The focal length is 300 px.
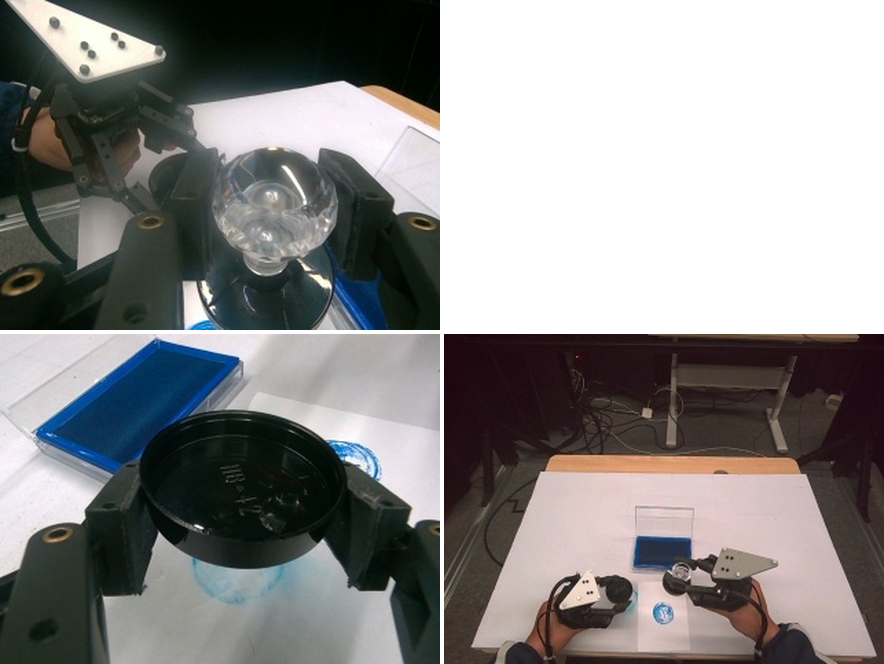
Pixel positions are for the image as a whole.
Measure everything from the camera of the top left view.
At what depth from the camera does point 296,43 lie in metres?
1.244

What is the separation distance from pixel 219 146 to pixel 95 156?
0.203 m

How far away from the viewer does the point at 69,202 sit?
1.236 m

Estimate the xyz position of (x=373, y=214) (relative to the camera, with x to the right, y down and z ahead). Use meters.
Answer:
(0.038, 0.012, 0.071)

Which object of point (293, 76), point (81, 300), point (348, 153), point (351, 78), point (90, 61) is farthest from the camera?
point (351, 78)

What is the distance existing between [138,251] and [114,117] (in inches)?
7.23

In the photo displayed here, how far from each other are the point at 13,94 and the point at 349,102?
473 millimetres

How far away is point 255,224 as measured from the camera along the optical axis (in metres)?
0.077

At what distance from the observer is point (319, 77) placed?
140.2 cm

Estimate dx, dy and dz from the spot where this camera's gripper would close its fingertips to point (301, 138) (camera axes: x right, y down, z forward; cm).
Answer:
(9.8, -4.4, 30.3)

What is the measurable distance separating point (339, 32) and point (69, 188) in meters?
1.358

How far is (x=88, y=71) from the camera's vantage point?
0.177 m

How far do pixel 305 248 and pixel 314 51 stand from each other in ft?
4.621

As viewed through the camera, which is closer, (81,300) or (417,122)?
(81,300)

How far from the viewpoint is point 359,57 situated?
4.661 feet

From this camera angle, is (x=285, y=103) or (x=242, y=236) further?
(x=285, y=103)

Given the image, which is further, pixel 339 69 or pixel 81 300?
pixel 339 69

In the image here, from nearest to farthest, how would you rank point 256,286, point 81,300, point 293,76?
point 81,300, point 256,286, point 293,76

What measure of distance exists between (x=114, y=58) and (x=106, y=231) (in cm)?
16.7

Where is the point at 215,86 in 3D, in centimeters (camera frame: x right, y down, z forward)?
(-1.6, -30.5, 115.6)

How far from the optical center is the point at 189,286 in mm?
237

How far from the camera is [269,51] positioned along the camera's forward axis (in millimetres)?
1206

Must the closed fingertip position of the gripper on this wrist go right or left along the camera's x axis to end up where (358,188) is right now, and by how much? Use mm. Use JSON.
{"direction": "right", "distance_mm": 18}

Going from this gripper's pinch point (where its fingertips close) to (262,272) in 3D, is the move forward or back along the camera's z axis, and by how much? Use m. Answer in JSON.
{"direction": "back", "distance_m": 0.022}

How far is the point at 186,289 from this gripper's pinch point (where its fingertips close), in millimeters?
159

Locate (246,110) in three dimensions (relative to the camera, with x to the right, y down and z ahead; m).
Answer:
(0.045, -0.089, 0.488)

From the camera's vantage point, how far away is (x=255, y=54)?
1181 mm
